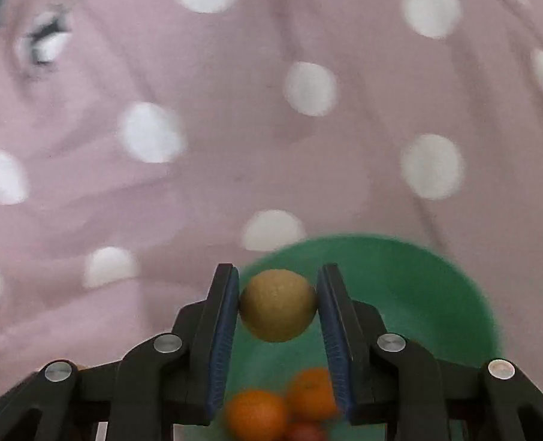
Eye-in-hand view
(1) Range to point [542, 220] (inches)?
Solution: 11.4 in
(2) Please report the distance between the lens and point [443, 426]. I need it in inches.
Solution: 2.2 in
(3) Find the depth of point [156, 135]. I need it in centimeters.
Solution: 38.2 cm
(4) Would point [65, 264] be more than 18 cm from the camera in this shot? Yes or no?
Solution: yes
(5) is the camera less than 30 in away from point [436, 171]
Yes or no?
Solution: yes
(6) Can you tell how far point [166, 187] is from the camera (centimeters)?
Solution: 41.1 cm
